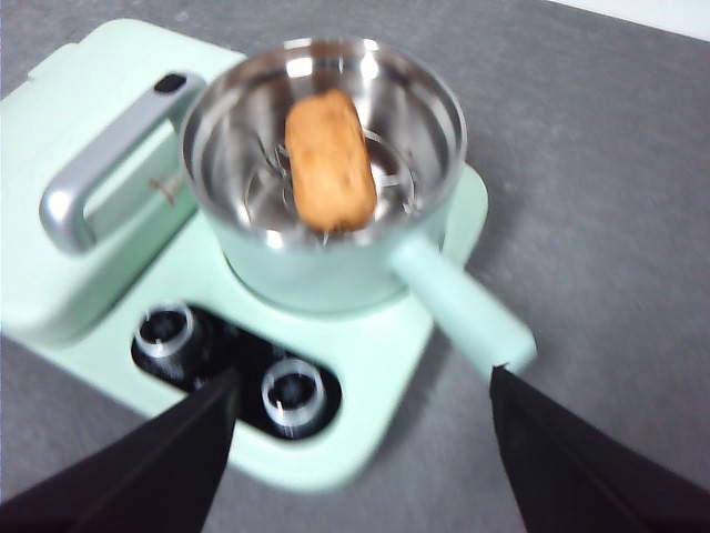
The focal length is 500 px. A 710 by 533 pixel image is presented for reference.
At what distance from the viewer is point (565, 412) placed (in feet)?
0.318

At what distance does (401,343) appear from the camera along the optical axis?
30.2 cm

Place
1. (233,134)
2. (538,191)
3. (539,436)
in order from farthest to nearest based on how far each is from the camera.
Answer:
(538,191) > (233,134) > (539,436)

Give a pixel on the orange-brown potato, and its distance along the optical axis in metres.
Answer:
(328, 160), 0.270 metres

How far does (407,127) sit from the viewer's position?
1.007 ft

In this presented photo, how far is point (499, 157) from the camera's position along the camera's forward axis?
1.484 feet

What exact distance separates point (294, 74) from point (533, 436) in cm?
27.5

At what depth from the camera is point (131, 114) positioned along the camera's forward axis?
0.302 m

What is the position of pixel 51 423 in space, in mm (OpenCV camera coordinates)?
(-208, 106, 334)

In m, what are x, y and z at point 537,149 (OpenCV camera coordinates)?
(0.158, -0.105, 0.456)

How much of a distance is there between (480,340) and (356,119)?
14.5cm

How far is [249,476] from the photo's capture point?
316mm

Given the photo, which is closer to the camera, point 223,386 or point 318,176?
point 223,386

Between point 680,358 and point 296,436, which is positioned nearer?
point 296,436

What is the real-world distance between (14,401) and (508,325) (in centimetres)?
33.0

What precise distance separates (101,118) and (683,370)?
1.455 feet

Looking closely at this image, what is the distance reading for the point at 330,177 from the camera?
0.268 m

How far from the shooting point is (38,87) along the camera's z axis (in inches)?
14.89
